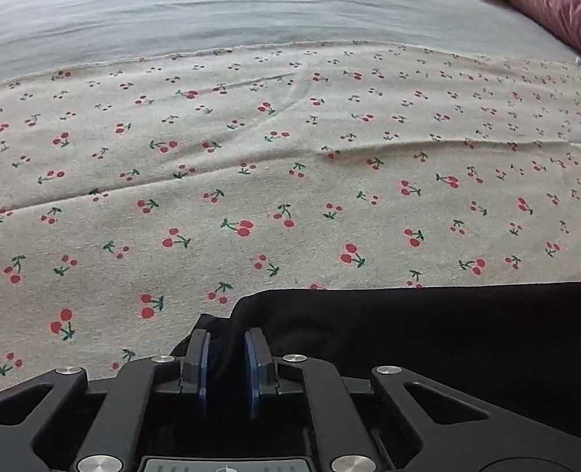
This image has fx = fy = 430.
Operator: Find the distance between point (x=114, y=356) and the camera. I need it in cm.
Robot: 18.4cm.
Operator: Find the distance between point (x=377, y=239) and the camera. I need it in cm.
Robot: 25.5cm.
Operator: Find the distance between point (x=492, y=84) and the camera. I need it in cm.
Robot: 44.6cm.
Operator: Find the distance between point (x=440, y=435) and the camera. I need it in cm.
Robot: 6.8cm.
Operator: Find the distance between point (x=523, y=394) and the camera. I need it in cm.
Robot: 17.5cm.
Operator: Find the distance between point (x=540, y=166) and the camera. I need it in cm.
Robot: 34.3cm.
